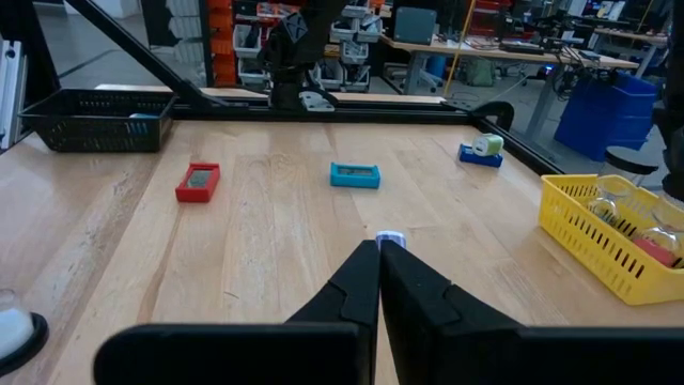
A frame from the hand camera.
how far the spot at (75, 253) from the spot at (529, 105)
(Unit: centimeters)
about 384 cm

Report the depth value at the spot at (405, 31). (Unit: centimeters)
about 197 cm

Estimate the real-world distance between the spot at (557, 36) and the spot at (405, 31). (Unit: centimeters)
about 143 cm

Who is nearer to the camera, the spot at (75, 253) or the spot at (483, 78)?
the spot at (75, 253)

